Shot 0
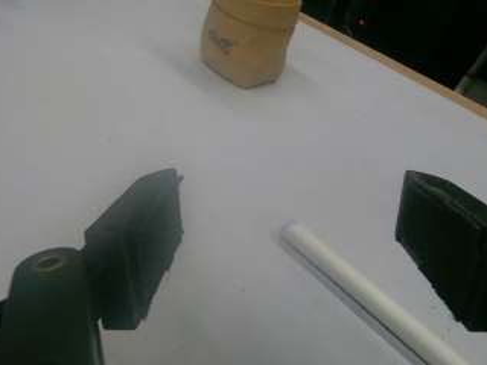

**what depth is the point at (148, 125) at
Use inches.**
9.6 inches.

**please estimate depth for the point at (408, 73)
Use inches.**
18.7 inches.

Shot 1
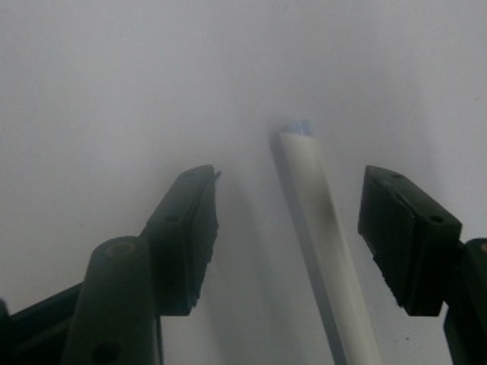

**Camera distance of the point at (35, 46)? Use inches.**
4.8 inches.

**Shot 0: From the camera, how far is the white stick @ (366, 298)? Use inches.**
6.6 inches.

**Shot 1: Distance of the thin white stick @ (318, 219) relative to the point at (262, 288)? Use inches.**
1.4 inches.

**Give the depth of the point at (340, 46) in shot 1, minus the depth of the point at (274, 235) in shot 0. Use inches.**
-2.3 inches.

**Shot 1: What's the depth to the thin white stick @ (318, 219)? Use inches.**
5.1 inches.

